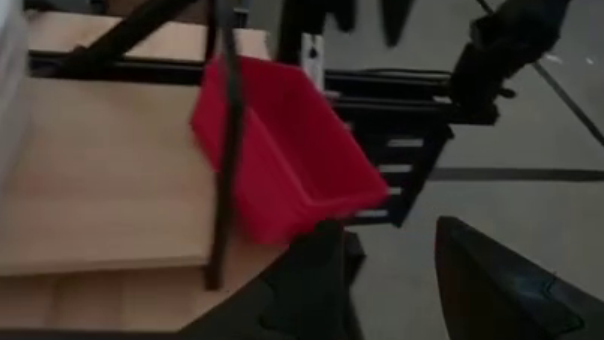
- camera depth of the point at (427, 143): 59.7 cm
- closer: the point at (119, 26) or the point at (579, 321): the point at (579, 321)
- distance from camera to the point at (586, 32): 316.2 cm
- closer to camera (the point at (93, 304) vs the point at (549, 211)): the point at (93, 304)
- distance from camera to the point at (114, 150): 40.6 cm
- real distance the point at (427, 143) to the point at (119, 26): 36.6 cm
